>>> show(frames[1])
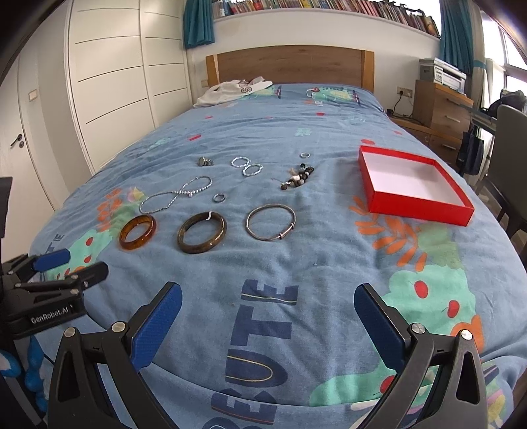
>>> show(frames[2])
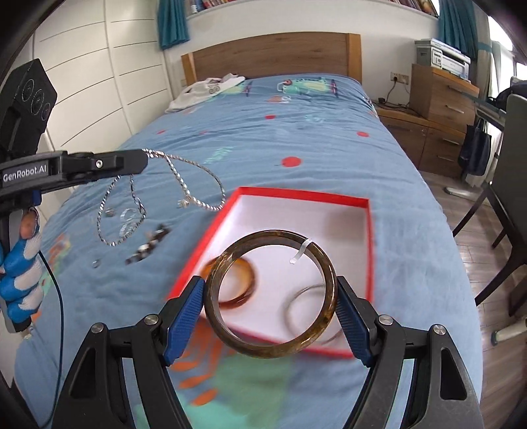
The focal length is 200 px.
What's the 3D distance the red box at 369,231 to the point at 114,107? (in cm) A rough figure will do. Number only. 181
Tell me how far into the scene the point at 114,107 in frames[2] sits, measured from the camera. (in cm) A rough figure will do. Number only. 104
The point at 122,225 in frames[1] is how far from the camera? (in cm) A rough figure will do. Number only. 31
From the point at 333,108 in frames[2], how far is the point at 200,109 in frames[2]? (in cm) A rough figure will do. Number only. 78
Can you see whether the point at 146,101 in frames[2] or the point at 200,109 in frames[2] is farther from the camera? point at 146,101 in frames[2]
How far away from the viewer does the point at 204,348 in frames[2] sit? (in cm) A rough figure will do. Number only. 18
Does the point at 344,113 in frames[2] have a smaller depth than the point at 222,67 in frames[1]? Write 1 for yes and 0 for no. 1
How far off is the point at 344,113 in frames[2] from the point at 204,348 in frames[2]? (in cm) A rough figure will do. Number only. 91
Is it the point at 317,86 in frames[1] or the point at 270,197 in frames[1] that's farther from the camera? point at 317,86 in frames[1]
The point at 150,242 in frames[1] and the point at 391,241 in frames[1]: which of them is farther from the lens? point at 150,242 in frames[1]
